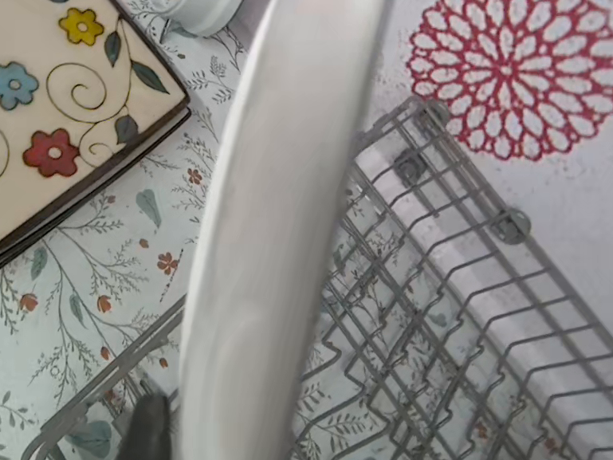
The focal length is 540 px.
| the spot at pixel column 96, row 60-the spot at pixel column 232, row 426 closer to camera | the spot at pixel column 232, row 426 |
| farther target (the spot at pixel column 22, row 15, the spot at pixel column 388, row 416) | the spot at pixel column 388, row 416 |
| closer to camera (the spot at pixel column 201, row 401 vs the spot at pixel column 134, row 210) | the spot at pixel column 201, row 401 |
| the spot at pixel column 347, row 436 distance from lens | 48 cm |
